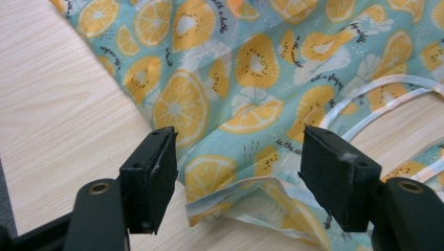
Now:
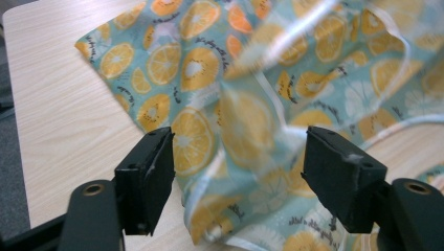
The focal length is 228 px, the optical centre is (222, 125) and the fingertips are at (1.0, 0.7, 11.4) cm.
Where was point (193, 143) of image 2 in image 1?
[185, 111]
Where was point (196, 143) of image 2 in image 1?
[189, 111]
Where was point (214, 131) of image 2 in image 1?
[209, 97]
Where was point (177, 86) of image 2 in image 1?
[169, 46]
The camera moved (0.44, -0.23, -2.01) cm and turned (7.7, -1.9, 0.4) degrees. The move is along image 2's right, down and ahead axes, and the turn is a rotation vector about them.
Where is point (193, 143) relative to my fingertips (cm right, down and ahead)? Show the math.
Same point in image 1: (185, 111)
Lens distortion: small
Without the rotation = (185, 111) rotated by (-7.7, 1.9, -0.4) degrees = (193, 142)
Shift in y = 142 - 143 = -1 px, too small to triangulate
Depth ≈ 19.4 cm
Right of the camera = (x - centre x) · depth / focal length = (193 - 222) · 19.4 / 228 = -2.5 cm
Down from the camera = (y - centre y) · depth / focal length = (143 - 125) · 19.4 / 228 = 1.5 cm
Offset = (right, down, depth) - fingertips = (-2.5, 1.5, 19.4) - (1.0, 0.7, 11.4) = (-3.5, 0.8, 8.0) cm
Between the fingers? no
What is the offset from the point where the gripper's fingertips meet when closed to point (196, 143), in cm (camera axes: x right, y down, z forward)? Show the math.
Same point in image 1: (189, 111)
Lens distortion: small
Without the rotation = (189, 111) rotated by (-7.7, 1.9, -0.4) degrees = (197, 142)
Shift in x = 197 - 196 = 1 px, too small to triangulate
Depth ≈ 19.5 cm
Right of the camera = (x - centre x) · depth / focal length = (196 - 222) · 19.5 / 228 = -2.2 cm
Down from the camera = (y - centre y) · depth / focal length = (143 - 125) · 19.5 / 228 = 1.5 cm
Offset = (right, down, depth) - fingertips = (-2.2, 1.5, 19.5) - (1.0, 0.7, 11.4) = (-3.2, 0.8, 8.1) cm
Between the fingers? no
